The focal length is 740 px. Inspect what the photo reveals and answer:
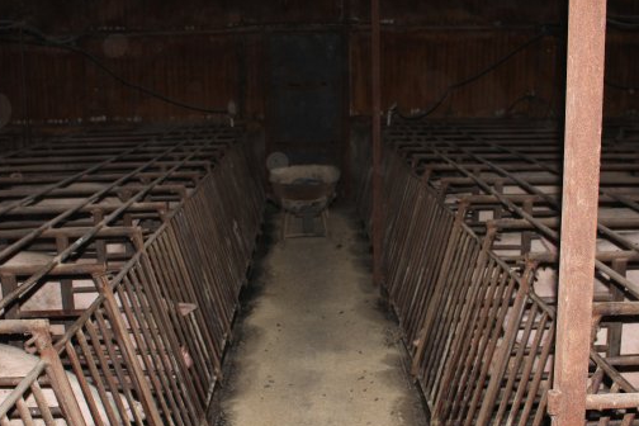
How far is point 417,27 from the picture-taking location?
1409cm

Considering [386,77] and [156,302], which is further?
[386,77]

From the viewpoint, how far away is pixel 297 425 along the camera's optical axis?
5213 mm

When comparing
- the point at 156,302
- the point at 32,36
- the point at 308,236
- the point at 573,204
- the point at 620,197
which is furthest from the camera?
the point at 32,36

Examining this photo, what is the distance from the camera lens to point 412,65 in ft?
46.5

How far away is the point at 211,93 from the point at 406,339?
9170 millimetres

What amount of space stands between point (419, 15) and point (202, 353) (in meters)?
10.3

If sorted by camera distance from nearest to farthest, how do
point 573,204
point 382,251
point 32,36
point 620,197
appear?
1. point 573,204
2. point 620,197
3. point 382,251
4. point 32,36

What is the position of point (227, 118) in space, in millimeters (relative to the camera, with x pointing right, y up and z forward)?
(-1731, 1779, 14058)

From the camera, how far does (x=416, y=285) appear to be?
20.7 feet

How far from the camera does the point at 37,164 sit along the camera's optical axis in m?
8.87

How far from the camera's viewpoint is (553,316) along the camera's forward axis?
10.4 ft

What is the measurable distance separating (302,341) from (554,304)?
3.64 m

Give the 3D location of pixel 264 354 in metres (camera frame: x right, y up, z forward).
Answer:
(-0.49, -1.26, 6.56)

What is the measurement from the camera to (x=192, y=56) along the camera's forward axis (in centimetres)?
1426

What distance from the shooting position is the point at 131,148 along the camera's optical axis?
31.9 feet

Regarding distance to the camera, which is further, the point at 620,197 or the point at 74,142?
the point at 74,142

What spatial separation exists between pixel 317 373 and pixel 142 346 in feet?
7.57

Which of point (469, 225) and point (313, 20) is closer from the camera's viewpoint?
point (469, 225)

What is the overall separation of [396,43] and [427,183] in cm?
801

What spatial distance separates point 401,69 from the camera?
14.2 m

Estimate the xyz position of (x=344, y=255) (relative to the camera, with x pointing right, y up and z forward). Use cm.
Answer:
(34, -57, 993)

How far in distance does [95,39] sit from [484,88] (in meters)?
7.53
